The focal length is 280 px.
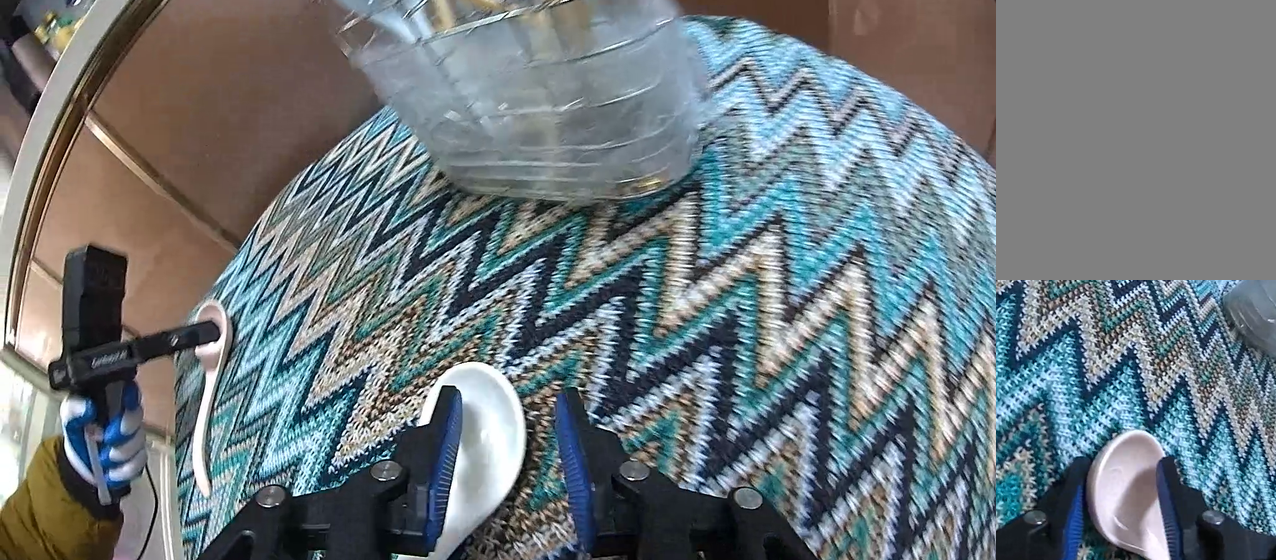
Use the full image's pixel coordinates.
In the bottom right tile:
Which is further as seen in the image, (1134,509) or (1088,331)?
(1088,331)

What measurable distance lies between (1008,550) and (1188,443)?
0.408 feet

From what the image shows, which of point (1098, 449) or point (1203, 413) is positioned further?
point (1203, 413)

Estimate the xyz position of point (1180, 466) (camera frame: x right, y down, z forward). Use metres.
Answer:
(0.025, 0.027, 0.157)

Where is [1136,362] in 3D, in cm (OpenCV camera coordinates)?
(0.0, -3.5, 16.9)

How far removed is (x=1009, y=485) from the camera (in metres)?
0.103

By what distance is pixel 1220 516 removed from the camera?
0.081 meters

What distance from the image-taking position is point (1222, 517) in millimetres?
80

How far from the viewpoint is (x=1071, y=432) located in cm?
12.8

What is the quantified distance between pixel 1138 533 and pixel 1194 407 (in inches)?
3.79

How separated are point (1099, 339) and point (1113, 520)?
104 millimetres

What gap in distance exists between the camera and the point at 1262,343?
0.890 ft

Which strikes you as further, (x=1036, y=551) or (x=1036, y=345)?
(x=1036, y=345)

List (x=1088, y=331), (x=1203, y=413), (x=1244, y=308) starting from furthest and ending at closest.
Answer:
(x=1244, y=308) → (x=1203, y=413) → (x=1088, y=331)

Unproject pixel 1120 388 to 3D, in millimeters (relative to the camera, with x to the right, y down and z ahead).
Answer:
(-8, -18, 155)

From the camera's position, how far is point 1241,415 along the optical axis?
0.212 metres

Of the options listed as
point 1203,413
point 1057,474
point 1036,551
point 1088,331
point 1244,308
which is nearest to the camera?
point 1036,551

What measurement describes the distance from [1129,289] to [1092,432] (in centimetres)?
12.1

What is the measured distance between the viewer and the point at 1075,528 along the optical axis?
0.085 m

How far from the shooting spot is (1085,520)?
0.116 m

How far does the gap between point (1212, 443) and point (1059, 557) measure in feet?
0.441

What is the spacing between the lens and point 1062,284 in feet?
0.510

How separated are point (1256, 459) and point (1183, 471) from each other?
80 millimetres
